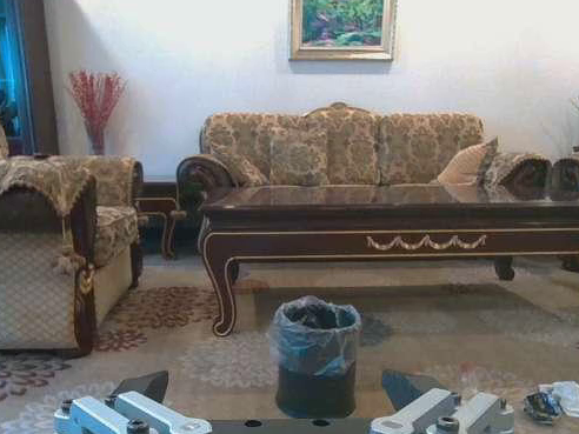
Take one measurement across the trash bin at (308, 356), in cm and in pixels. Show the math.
Actual span ≈ 22.9 cm
Edges: (271, 355), (355, 359)
Span in pixels = sqrt((355 - 271)^2 + (359 - 355)^2) = 84 px
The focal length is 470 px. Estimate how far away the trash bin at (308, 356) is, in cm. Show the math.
Distance from the camera = focal length * actual span / span in pixels = 470 * 22.9 / 84 = 128.1 cm
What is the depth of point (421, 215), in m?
1.726
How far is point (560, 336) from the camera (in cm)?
178.5
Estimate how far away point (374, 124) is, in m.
3.428
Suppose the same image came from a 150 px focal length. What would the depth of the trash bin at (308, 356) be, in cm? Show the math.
Distance from the camera = focal length * actual span / span in pixels = 150 * 22.9 / 84 = 40.9 cm
